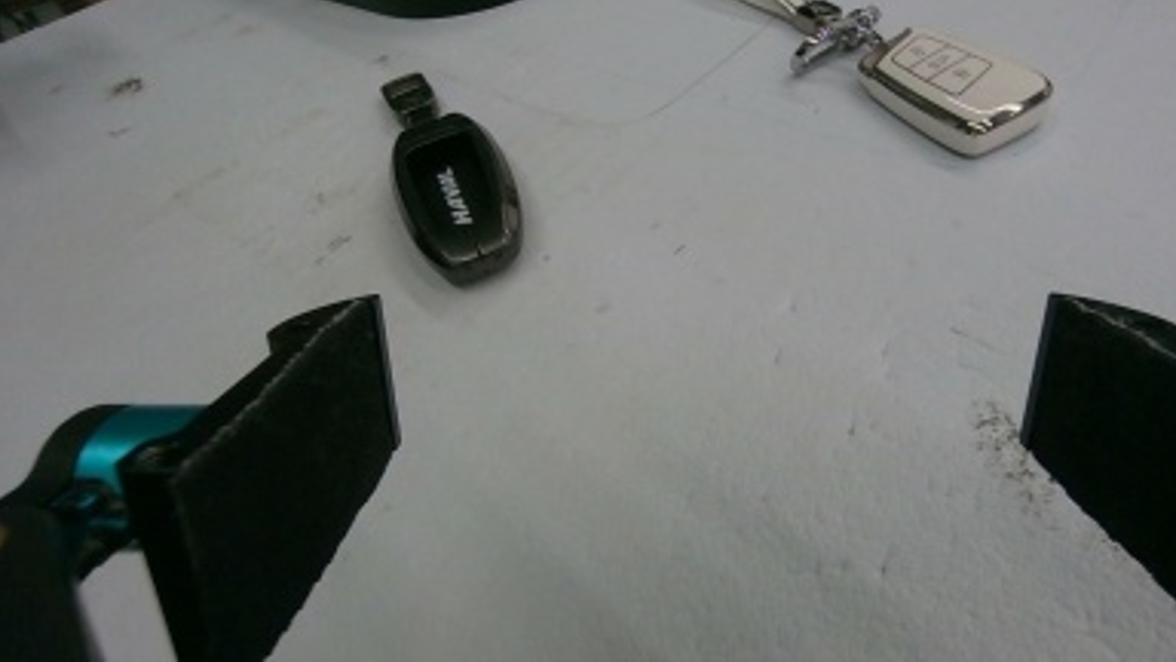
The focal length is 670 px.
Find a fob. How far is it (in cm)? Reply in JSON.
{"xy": [454, 182], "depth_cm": 23.2}
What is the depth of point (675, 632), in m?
0.134
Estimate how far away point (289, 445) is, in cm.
6.8
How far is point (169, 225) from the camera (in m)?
0.265
